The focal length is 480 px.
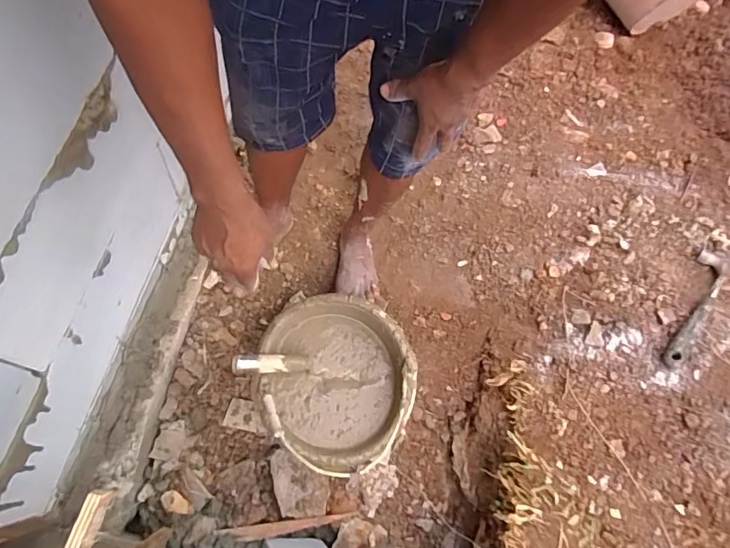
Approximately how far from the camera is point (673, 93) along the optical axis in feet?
3.73

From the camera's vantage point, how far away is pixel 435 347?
1.04 metres

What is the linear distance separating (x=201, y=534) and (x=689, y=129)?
1374 mm

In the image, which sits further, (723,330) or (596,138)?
(596,138)

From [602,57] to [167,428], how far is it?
4.284 feet

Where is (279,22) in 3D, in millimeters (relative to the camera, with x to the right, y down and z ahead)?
(-97, -284, 540)

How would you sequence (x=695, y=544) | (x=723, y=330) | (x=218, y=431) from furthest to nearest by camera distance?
(x=218, y=431) → (x=723, y=330) → (x=695, y=544)

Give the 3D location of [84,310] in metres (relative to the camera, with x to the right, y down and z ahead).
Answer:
(-0.407, 0.052, 0.696)

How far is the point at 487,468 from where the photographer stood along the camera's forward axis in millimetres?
933

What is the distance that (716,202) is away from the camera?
1021mm

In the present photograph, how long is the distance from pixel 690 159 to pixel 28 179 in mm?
1209

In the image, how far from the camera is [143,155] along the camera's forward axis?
0.75m

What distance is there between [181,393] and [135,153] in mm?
535

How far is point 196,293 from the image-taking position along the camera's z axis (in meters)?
1.04

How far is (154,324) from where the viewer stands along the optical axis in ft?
3.17

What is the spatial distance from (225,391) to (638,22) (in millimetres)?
1269

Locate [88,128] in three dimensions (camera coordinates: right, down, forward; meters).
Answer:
(-0.323, -0.170, 0.558)

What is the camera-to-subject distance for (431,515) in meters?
1.03

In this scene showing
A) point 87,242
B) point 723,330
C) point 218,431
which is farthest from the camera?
point 218,431

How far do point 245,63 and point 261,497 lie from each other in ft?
2.75

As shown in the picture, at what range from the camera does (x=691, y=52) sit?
1.20m

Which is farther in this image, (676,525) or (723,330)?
(723,330)

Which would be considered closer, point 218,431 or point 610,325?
point 610,325
